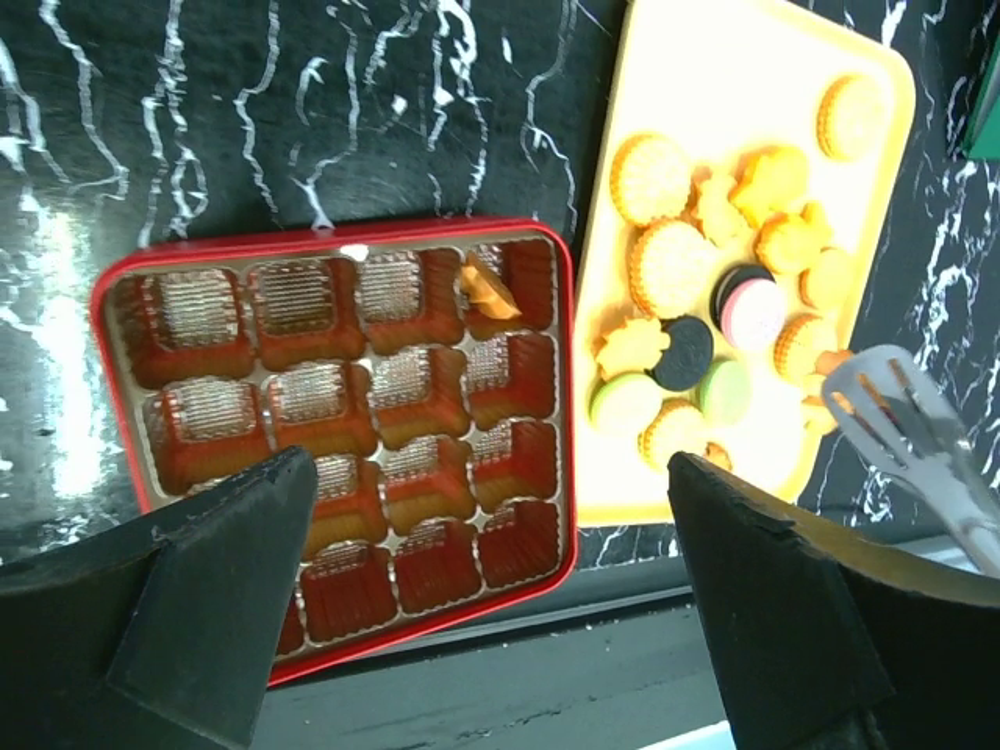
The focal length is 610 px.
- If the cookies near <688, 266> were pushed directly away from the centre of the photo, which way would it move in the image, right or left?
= right
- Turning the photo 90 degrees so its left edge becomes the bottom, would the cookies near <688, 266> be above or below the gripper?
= above
